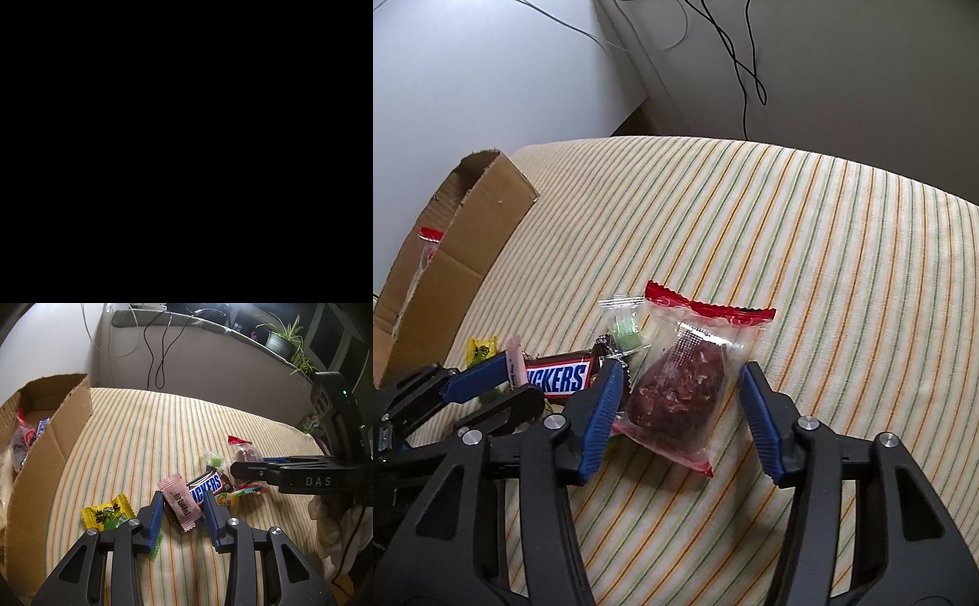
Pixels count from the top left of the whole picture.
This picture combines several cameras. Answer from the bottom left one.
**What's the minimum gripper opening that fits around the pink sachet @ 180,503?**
0.8 inches.

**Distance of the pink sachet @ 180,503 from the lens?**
4.5 inches.

